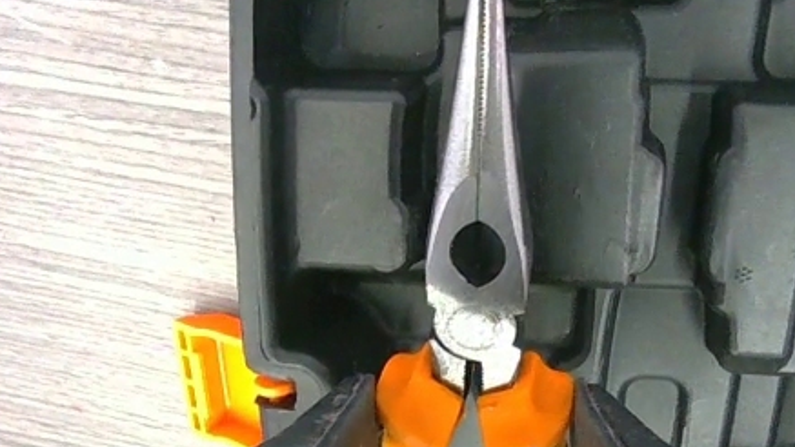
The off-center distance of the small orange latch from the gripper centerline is 7.0cm to the left.
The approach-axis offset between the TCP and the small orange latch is 2.9cm.
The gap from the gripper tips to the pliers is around 1.3cm.
